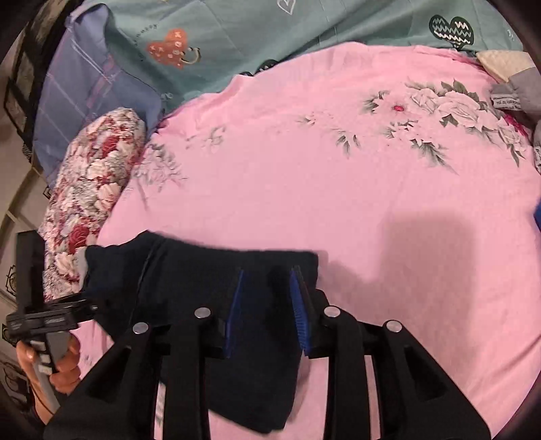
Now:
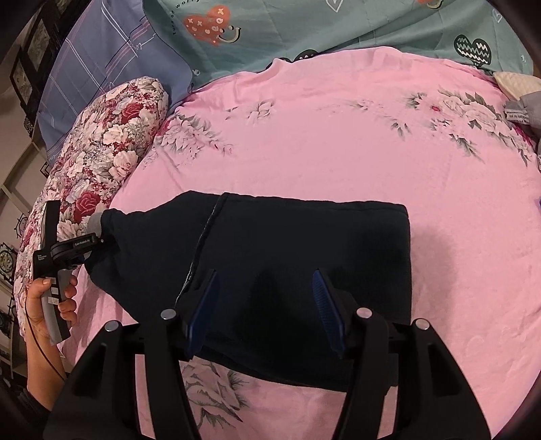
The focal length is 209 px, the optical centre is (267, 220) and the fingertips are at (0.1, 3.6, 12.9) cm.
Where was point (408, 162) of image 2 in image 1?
[348, 186]
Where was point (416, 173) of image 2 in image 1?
[354, 200]
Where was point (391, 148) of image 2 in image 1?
[333, 168]
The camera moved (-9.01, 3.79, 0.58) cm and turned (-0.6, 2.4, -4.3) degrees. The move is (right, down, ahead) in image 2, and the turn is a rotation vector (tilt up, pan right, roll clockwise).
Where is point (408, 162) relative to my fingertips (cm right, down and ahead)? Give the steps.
Same point in image 1: (348, 186)
Lens distortion: too large to triangulate
Estimated depth ≈ 20.0 cm
Right of the camera ≈ 16.8 cm
Down from the camera ≈ -6.9 cm
From the fingertips = (right, down, depth) − fingertips = (16.8, -6.9, 20.0) − (0.1, 3.6, 12.9) = (16.7, -10.5, 7.1) cm
Between the fingers? no
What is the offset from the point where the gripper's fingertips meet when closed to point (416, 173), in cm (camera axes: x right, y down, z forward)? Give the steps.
Same point in image 1: (354, 200)
Lens distortion: too large to triangulate
Estimated depth ≈ 18.9 cm
Right of the camera ≈ 16.9 cm
Down from the camera ≈ -5.4 cm
From the fingertips = (right, down, depth) − fingertips = (16.9, -5.4, 18.9) − (0.1, 3.6, 12.9) = (16.8, -9.0, 6.0) cm
Between the fingers? no
